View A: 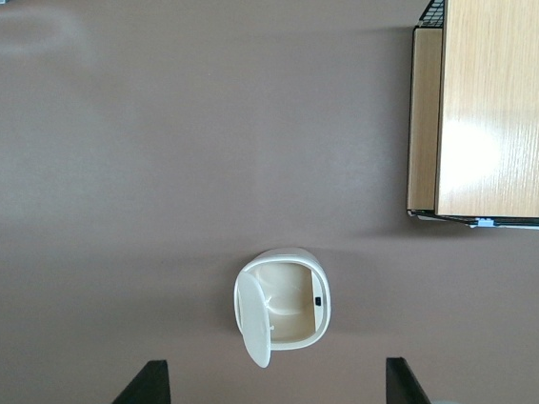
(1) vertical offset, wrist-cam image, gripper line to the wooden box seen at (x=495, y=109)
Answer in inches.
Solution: 6.4 up
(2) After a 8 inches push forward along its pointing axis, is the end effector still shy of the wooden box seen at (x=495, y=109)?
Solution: Yep
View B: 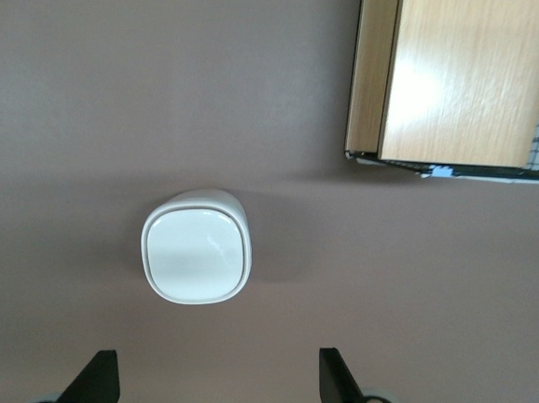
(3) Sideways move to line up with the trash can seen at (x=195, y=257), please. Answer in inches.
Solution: 2.0 to the left
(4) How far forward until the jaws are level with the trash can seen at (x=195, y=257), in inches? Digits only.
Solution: 11.1
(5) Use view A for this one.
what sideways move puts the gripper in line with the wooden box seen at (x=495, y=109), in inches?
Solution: 9.8 to the right
